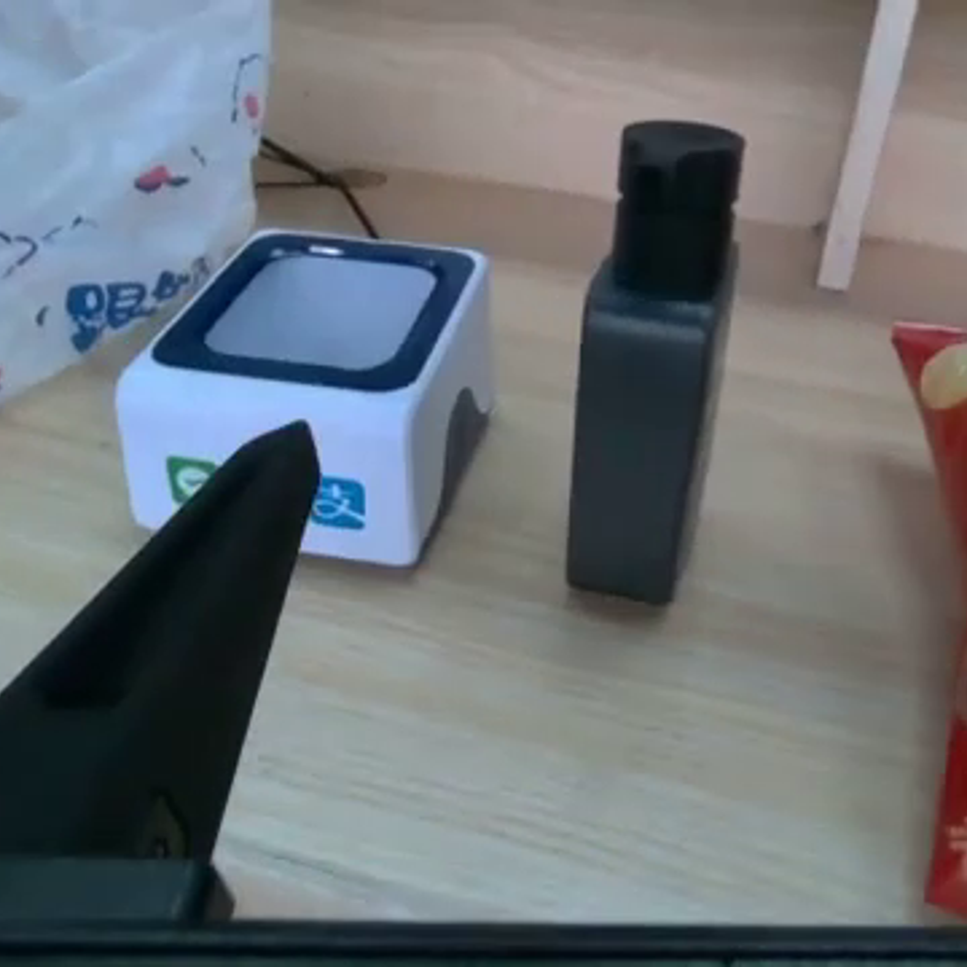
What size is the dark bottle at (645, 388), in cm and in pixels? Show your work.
Actual size ≈ 13.4 cm
Endpoints: (616, 595), (684, 124)
Apparent size = sqrt((684 - 616)^2 + (595 - 124)^2) = 476 px
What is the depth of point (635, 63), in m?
0.55
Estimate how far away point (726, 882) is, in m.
0.22
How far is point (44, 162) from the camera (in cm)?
33.2
